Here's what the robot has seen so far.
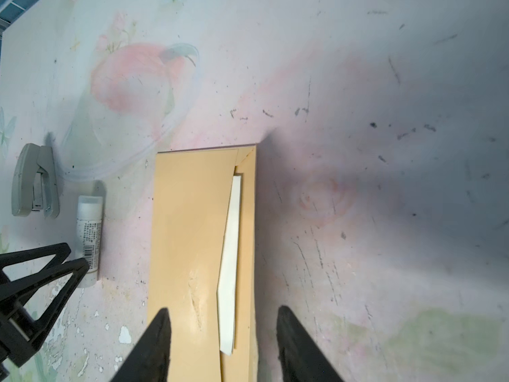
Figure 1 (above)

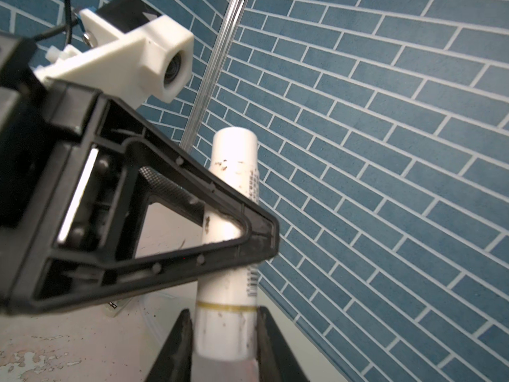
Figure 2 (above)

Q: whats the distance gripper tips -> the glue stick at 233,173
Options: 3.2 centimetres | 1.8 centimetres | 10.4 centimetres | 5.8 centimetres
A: 5.8 centimetres
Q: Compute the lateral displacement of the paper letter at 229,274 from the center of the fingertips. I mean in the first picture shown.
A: 0.9 centimetres to the right
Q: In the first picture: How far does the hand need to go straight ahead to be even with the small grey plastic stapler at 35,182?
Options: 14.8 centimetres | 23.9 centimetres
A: 23.9 centimetres
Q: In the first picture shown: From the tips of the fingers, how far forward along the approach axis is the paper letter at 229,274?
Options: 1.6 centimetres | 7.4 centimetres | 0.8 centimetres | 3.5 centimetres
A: 7.4 centimetres
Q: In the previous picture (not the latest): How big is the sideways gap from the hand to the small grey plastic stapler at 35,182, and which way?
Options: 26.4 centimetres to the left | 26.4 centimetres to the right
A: 26.4 centimetres to the left
